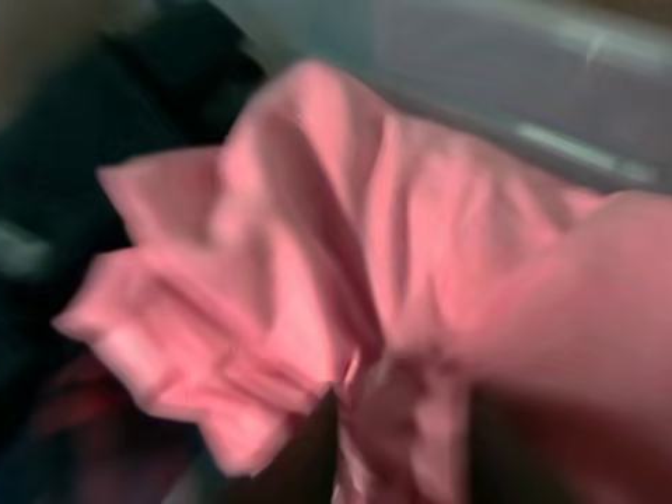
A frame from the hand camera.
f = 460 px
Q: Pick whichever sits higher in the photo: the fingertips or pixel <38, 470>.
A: the fingertips
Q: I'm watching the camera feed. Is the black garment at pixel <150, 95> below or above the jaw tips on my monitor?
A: above
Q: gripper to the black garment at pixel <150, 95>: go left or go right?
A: left
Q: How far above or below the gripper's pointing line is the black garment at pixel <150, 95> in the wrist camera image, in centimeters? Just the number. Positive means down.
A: -5
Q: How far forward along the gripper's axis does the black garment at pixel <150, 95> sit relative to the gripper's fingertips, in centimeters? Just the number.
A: 9
